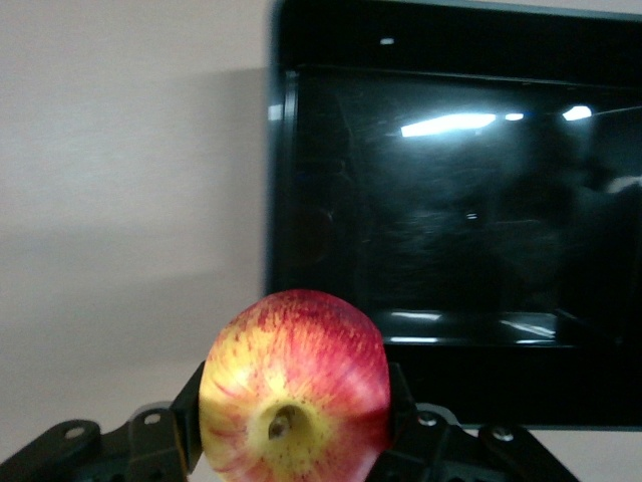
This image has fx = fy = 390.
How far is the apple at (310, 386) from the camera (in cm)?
12.1
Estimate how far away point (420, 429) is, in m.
0.108
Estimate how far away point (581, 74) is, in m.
0.276
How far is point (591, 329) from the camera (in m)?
0.340
